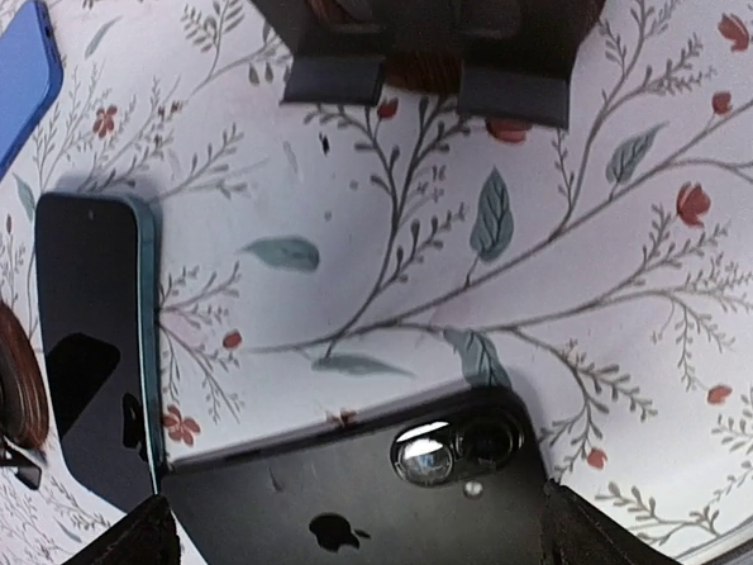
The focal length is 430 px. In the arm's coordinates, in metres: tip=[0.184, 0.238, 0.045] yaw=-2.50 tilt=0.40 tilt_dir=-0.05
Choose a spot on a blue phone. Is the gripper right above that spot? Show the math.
Blue phone: at (18, 84)
Where the gripper would land: (390, 456)
Gap right in the image ≈ -0.173 m
Gap up in the image ≈ 0.147 m
Image right, in the arm's axes = (cos(yaw), sin(yaw)) = (cos(-2.50), sin(-2.50)) = (-0.801, -0.598)
Image up, in the arm's axes = (-sin(yaw), cos(yaw)) = (0.598, -0.801)
Move = gap right × image right + gap up × image up = -0.173 × (-0.801, -0.598) + 0.147 × (0.598, -0.801) = (0.226, -0.014) m
Target = tip + move = (0.184, 0.238) + (0.226, -0.014) = (0.410, 0.224) m
Distance to move = √(0.226² + (-0.014)²) = 0.226 m
Lined up (within 0.02 m)? 0.226 ≥ 0.02, so no
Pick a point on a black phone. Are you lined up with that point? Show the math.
Black phone: at (415, 499)
Where the gripper would land: (390, 456)
Gap right in the image ≈ 0.009 m
Gap up in the image ≈ -0.015 m
Image right, in the arm's axes = (cos(yaw), sin(yaw)) = (cos(-2.50), sin(-2.50)) = (-0.801, -0.598)
Image up, in the arm's axes = (-sin(yaw), cos(yaw)) = (0.598, -0.801)
Move = gap right × image right + gap up × image up = 0.009 × (-0.801, -0.598) + (-0.015) × (0.598, -0.801) = (-0.016, 0.007) m
Target = tip + move = (0.184, 0.238) + (-0.016, 0.007) = (0.168, 0.245) m
Distance to move = √((-0.016)² + 0.007²) = 0.017 m
Lined up (within 0.02 m)? 0.017 < 0.02, so yes
